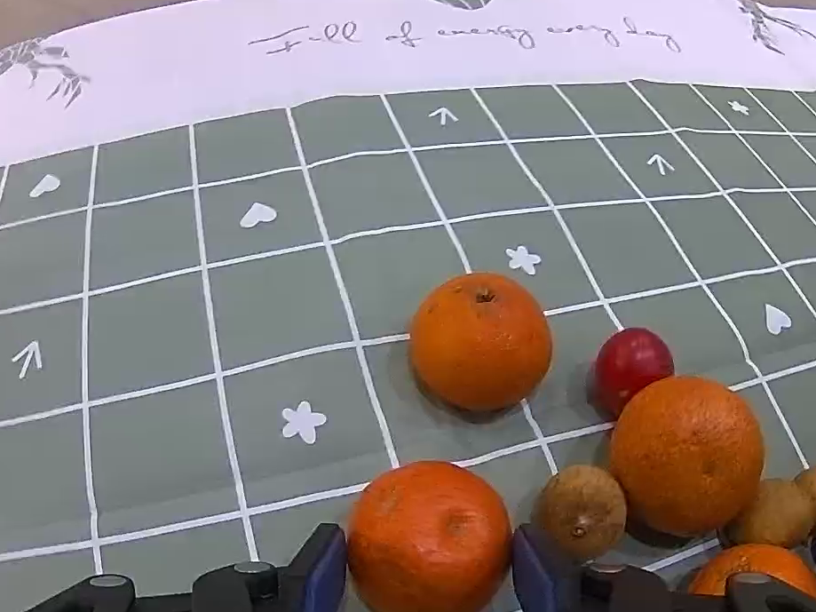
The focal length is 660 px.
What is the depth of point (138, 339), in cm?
21.5
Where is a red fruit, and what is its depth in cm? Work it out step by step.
Position in the image: (633, 356)
Opposite edges: (593, 393), (661, 340)
Apparent size = √((661 - 593)² + (393 - 340)²) = 86 px
Real size ≈ 2.8 cm
Depth = focal length × real size / apparent size = 660 × 2.8 / 86 = 21.5 cm
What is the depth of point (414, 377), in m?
0.218
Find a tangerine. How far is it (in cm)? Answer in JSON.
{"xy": [431, 528], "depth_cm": 15.0}
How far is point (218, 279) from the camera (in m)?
0.233
